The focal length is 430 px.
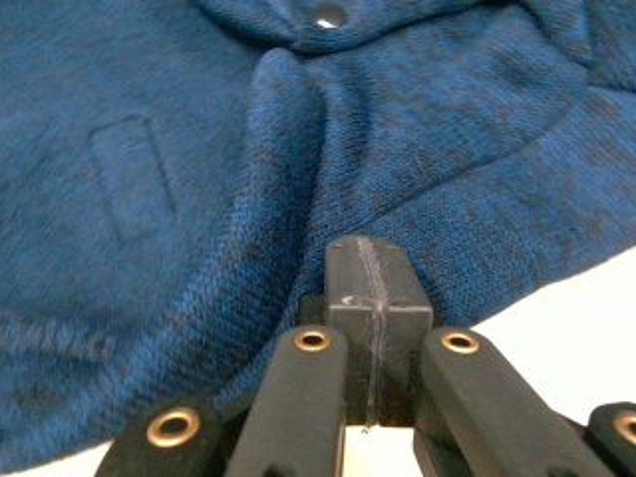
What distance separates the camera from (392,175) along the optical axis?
0.116m

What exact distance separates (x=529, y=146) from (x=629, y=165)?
1.07 inches

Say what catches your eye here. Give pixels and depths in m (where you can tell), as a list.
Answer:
- garment (96, 199): 0.112 m
- metal snap button (328, 16)

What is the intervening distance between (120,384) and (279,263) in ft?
0.138

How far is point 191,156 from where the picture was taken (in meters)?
0.121

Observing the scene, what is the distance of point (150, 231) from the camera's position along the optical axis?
106mm

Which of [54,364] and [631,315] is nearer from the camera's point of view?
[54,364]

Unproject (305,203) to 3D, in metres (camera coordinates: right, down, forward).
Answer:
(-0.003, -0.009, 0.112)

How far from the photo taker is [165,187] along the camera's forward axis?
114mm

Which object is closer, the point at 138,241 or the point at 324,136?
the point at 138,241

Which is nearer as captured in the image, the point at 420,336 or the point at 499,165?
the point at 420,336

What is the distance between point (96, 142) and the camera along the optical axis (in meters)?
0.124

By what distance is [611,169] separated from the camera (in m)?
0.121

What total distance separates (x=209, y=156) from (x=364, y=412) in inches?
3.12

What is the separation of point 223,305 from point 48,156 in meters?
0.073

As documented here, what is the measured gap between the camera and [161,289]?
96 millimetres

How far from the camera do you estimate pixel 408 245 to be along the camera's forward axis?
10.6cm

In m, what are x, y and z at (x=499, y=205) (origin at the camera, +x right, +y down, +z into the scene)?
(0.047, -0.009, 0.112)
